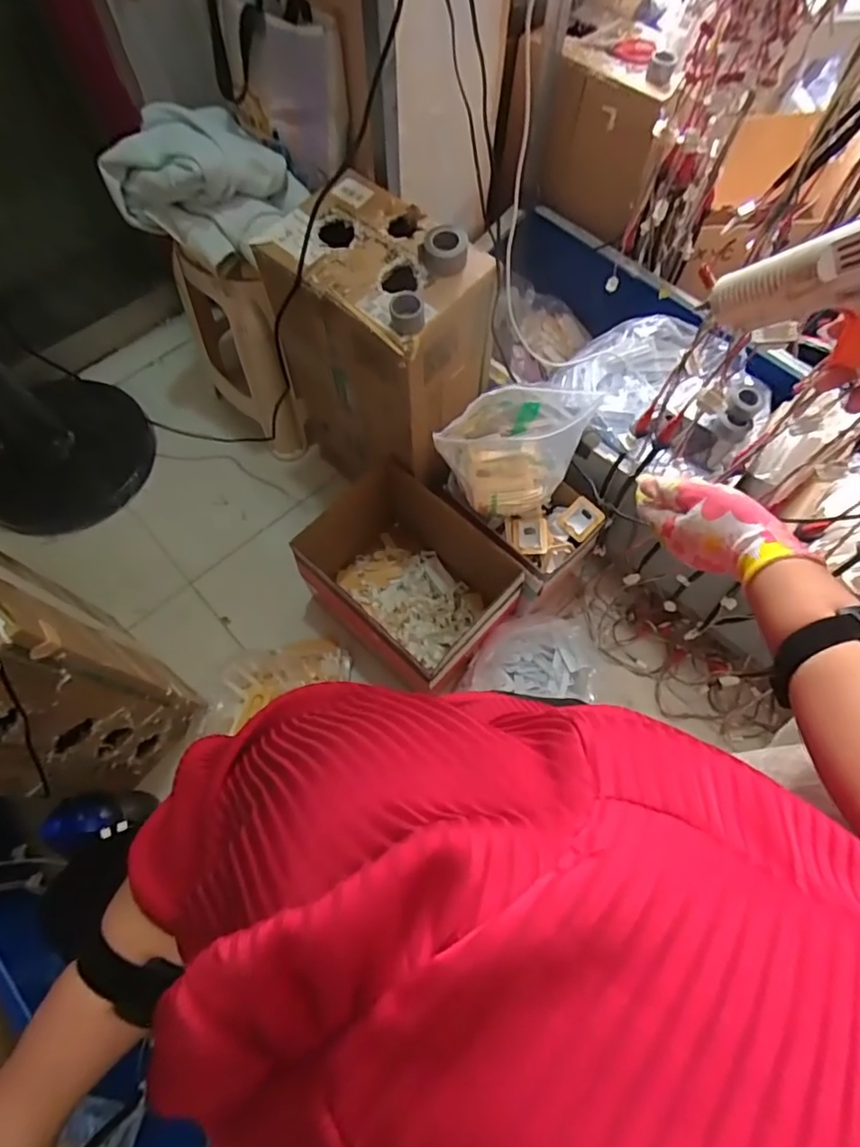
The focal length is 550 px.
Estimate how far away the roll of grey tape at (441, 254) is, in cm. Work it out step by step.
Edge pixels: (444, 225), (444, 277)
Actual size ≈ 7.4 cm
Apparent size = 277 − 225 = 52 px
Depth = focal length × actual size ÷ apparent size = 550 × 7.4 ÷ 52 = 78.3 cm
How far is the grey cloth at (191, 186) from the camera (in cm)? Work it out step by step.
Edge pixels: (112, 145), (254, 262)
Actual size ≈ 30.0 cm
Apparent size = √((254 − 112)² + (262 − 145)²) = 184 px
Depth = focal length × actual size ÷ apparent size = 550 × 30.0 ÷ 184 = 89.7 cm
